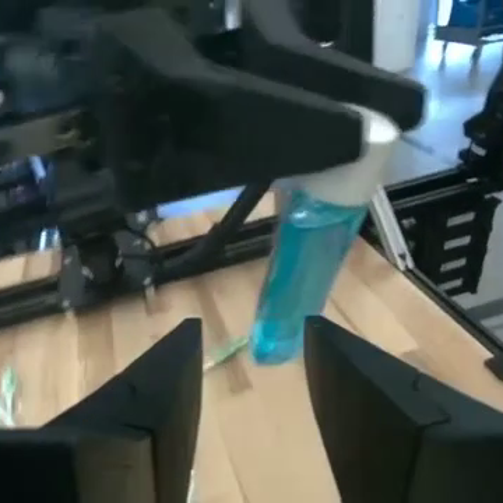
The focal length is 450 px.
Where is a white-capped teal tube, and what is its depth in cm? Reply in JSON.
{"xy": [330, 194], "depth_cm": 12.1}
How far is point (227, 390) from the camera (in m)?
0.454
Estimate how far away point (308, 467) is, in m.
0.373
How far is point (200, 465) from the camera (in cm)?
38.9
